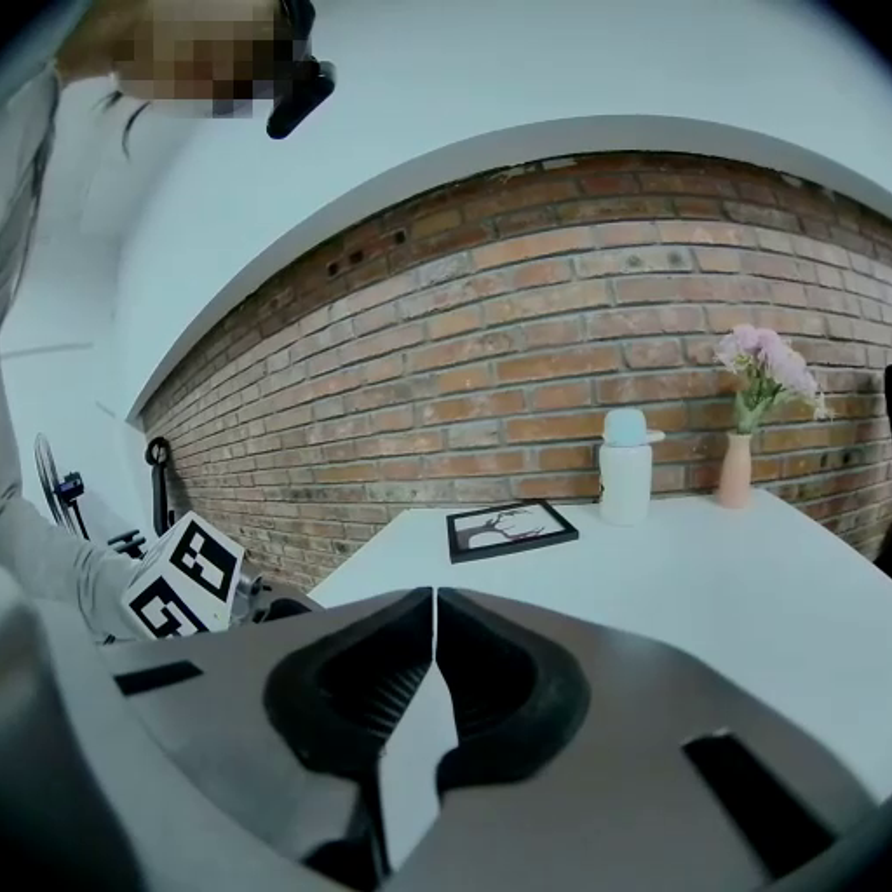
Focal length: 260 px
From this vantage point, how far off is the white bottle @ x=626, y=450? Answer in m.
approx. 0.349 m

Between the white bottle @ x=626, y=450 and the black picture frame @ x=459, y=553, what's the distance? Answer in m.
approx. 0.297 m

